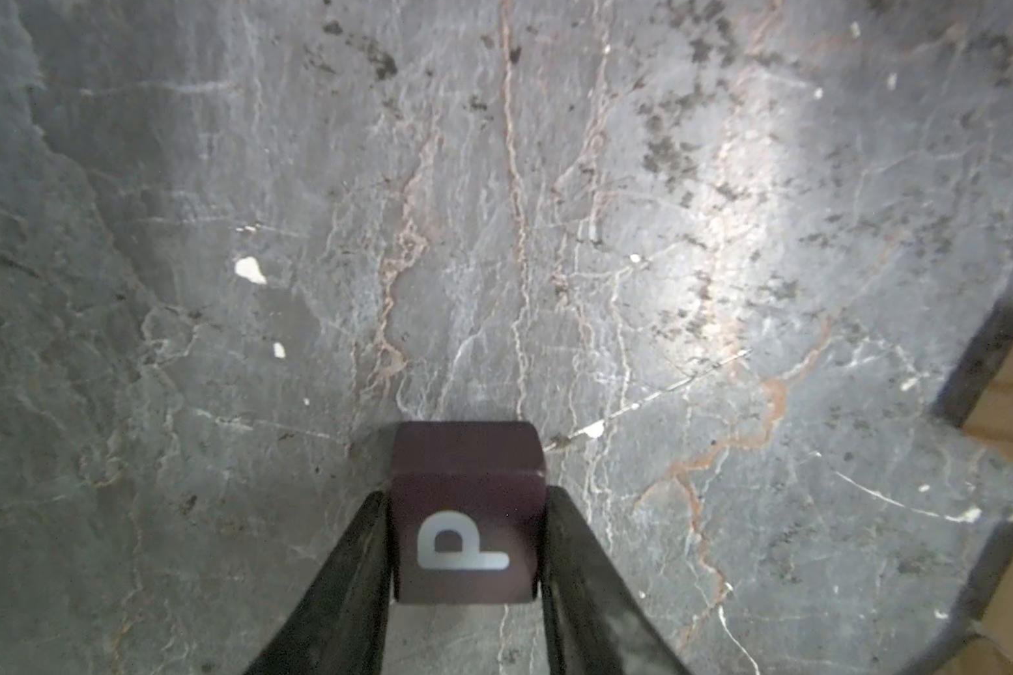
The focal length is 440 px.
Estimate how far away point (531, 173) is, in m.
0.082
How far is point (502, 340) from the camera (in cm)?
9.0
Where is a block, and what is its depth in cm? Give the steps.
Pixel: (468, 467)
Edge pixels: (389, 512), (543, 512)
Span in the image = 543 − 389 = 154 px
Actual span ≈ 2.9 cm
Depth = focal length × actual span / span in the image = 440 × 2.9 / 154 = 8.3 cm
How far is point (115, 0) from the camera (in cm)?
7.3
